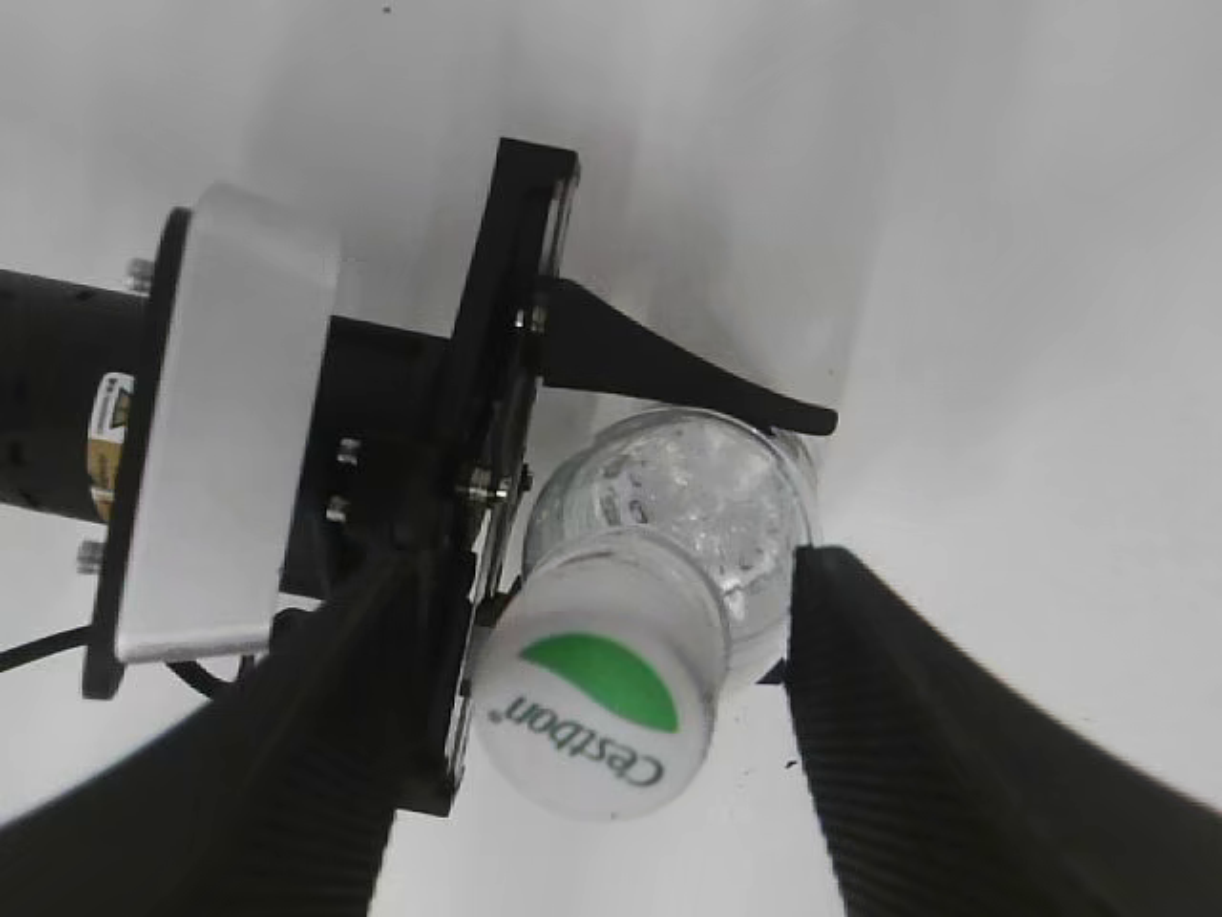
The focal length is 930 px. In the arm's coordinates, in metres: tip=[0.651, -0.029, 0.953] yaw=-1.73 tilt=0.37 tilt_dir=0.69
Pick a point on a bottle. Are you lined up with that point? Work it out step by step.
Bottle: at (652, 606)
Spot straight below the gripper: (606, 620)
Gap right in the picture ≈ 0.007 m
Gap up in the picture ≈ 0.005 m
Picture right, in the arm's axes = (cos(yaw), sin(yaw)) = (cos(-1.73), sin(-1.73)) = (-0.159, -0.987)
Picture up, in the arm's axes = (-sin(yaw), cos(yaw)) = (0.987, -0.159)
Move = gap right × picture right + gap up × picture up = 0.007 × (-0.159, -0.987) + 0.005 × (0.987, -0.159) = (0.004, -0.008) m
Target = tip + move = (0.651, -0.029) + (0.004, -0.008) = (0.655, -0.037) m
Length of the move = √(0.004² + (-0.008)²) = 0.009 m
Lined up (within 0.02 m)? 0.009 < 0.02, so yes
